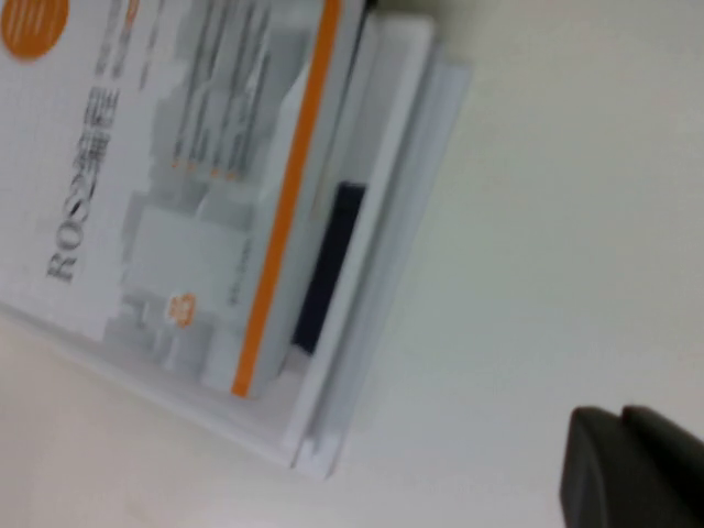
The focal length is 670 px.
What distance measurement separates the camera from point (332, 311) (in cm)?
30.5

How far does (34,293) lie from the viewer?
366 millimetres

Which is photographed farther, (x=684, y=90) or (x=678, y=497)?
(x=684, y=90)

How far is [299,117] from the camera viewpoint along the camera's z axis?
290mm

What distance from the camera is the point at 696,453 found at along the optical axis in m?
0.096

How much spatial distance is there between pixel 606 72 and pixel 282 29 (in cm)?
14.2

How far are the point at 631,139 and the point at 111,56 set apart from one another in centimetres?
24.6

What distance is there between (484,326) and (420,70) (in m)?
0.118

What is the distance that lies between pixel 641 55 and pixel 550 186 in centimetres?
6.6

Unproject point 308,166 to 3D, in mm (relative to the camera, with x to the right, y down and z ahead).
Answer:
(-18, -49, 290)

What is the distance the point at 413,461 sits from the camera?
0.307 m

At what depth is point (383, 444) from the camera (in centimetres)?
31.3

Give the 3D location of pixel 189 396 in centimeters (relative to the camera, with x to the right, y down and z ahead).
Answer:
(-7.8, 5.8, 32.7)

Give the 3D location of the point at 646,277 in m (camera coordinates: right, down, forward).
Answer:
(0.122, 0.000, 0.276)

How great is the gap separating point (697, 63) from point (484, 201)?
10.2 cm

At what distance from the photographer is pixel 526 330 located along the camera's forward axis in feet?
0.959

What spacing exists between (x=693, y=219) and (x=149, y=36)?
0.256 m

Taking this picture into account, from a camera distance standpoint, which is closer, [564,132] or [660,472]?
[660,472]

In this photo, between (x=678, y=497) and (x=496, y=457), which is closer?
(x=678, y=497)

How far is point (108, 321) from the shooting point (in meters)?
0.342

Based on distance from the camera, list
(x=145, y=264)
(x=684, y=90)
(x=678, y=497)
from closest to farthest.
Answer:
(x=678, y=497) < (x=684, y=90) < (x=145, y=264)

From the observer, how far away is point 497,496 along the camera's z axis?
290mm

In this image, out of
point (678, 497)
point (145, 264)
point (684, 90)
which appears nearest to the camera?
point (678, 497)
